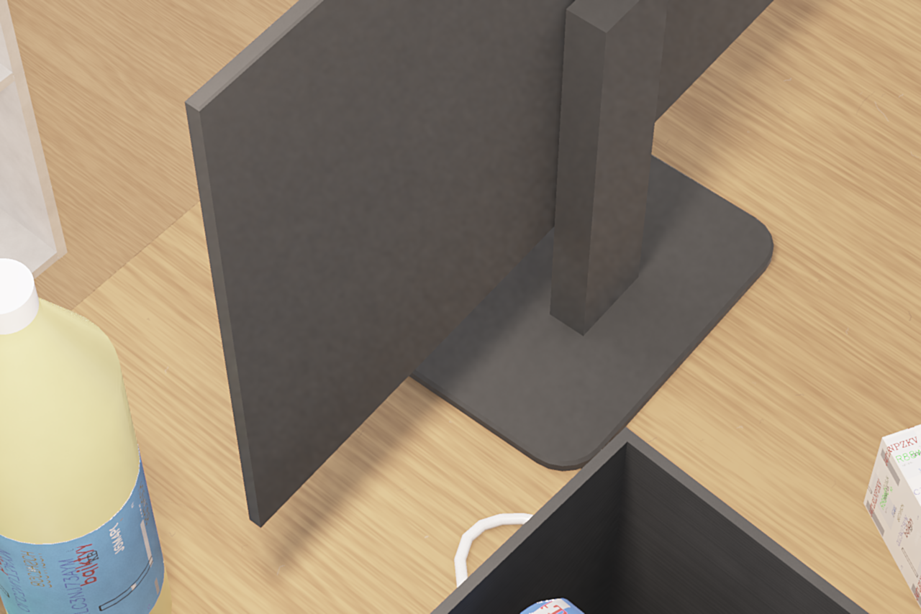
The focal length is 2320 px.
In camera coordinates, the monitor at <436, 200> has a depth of 116 centimetres.
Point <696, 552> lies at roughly 111 centimetres from the camera.
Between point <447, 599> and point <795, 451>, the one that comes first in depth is point <447, 599>.
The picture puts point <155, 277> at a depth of 141 centimetres.
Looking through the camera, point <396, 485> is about 133 centimetres away.
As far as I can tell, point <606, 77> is 118 centimetres from the camera.
